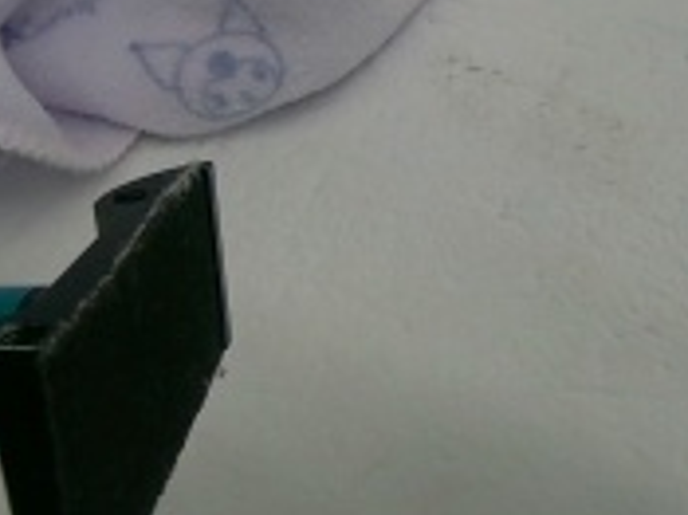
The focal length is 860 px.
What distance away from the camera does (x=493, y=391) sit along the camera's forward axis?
14.0cm

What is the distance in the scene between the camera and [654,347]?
141mm

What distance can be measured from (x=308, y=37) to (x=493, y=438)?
0.320ft

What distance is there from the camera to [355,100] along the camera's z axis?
187mm

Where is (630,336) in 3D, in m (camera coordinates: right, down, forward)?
(0.049, 0.013, 0.143)

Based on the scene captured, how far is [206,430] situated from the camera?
0.143 meters

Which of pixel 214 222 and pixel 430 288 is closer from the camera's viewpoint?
pixel 214 222

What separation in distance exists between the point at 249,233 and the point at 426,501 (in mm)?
62

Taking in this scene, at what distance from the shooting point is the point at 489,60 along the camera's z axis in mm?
191

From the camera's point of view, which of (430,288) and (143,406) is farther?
(430,288)

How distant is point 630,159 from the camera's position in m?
0.168

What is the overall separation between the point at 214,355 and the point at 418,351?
0.166ft

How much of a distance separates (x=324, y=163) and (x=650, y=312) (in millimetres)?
71

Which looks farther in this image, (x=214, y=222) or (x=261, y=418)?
(x=261, y=418)

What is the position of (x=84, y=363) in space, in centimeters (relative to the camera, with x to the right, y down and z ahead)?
(-2.1, 0.8, 7.3)

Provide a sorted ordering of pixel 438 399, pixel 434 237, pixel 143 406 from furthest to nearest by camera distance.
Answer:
pixel 434 237 > pixel 438 399 > pixel 143 406

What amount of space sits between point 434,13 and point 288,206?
6.8 cm

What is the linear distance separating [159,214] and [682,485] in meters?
0.088

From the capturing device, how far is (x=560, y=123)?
0.577 feet

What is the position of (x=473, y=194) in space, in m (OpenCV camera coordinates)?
(0.026, -0.012, 0.167)

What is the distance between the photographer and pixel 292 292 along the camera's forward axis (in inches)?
6.20

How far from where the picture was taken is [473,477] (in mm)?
132

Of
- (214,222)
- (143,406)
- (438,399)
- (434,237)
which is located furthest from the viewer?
(434,237)
